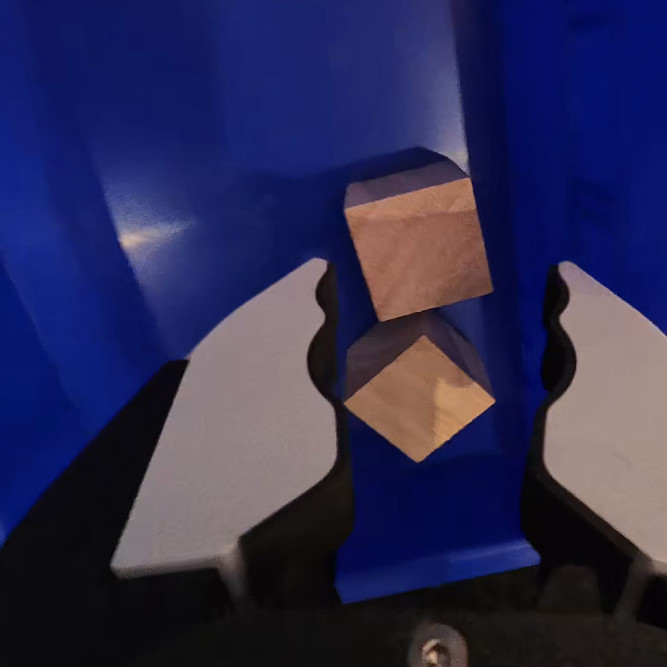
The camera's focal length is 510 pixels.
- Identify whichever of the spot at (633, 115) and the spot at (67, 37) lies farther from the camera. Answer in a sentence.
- Comparing how far the spot at (633, 115) and the spot at (67, 37) are from the camera, the farther is the spot at (67, 37).
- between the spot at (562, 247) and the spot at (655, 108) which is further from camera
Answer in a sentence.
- Out of the spot at (562, 247) and the spot at (655, 108), the one further from the camera is the spot at (562, 247).
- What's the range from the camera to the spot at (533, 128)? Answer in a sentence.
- In this image, the depth of the spot at (533, 128) is roughly 14.9 centimeters.
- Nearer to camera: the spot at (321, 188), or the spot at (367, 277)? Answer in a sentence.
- In the comparison between the spot at (321, 188) and the spot at (367, 277), the closer to the camera is the spot at (367, 277).
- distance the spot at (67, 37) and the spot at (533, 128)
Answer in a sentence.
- The actual distance between the spot at (67, 37) and the spot at (533, 128) is close to 14.6 centimeters.
